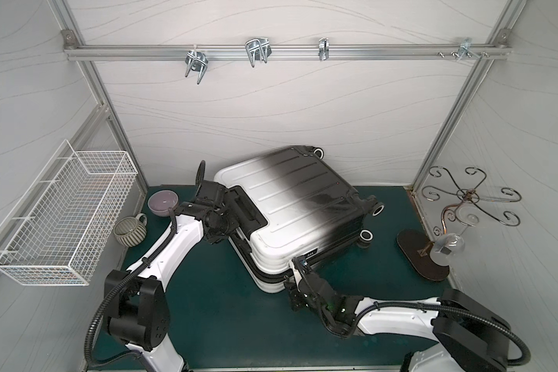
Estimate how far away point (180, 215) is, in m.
0.614
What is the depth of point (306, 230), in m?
0.796
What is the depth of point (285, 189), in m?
0.914
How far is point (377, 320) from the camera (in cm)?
56.8
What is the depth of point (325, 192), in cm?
91.1
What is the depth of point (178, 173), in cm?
120.7
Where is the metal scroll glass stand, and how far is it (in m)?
(412, 245), 1.067 m
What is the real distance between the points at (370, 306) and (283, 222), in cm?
33.5
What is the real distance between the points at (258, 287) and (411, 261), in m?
0.543
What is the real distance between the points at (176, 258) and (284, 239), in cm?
32.1
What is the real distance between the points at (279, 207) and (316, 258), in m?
0.194
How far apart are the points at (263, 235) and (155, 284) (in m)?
0.381
